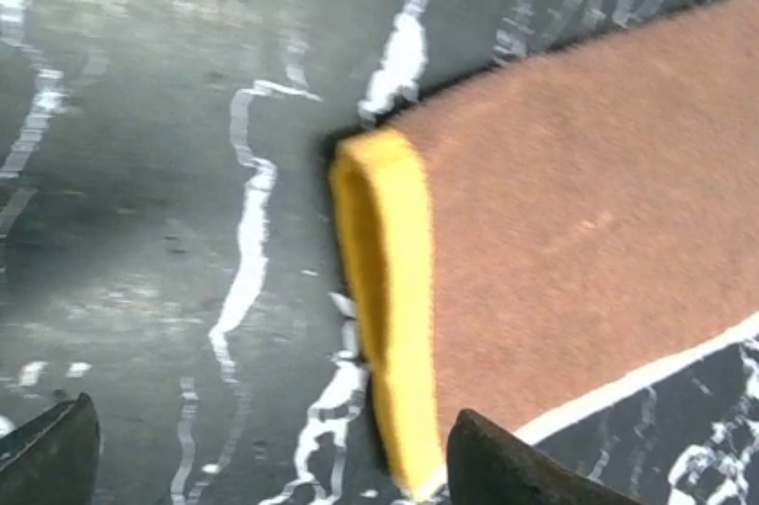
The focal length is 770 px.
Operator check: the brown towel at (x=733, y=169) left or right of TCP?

Right.

